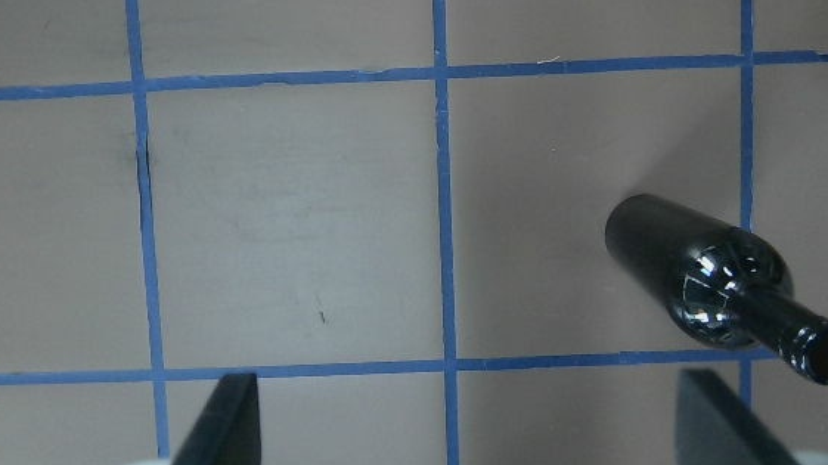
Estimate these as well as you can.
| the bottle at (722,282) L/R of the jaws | right |
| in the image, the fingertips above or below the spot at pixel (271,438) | above |
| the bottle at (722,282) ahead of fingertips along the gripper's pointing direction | 8 in |
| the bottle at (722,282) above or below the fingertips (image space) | above |
